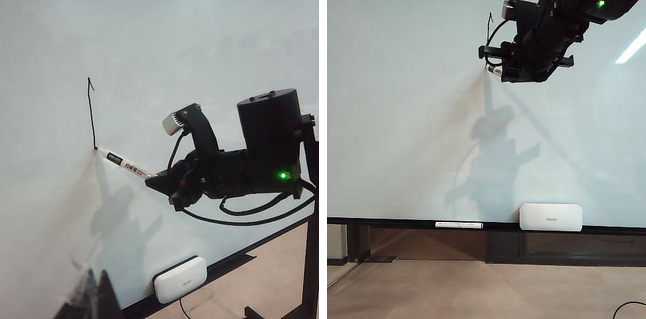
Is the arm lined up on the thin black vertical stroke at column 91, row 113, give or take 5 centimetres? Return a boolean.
False

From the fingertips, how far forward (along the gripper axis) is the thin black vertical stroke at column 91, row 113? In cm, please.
40

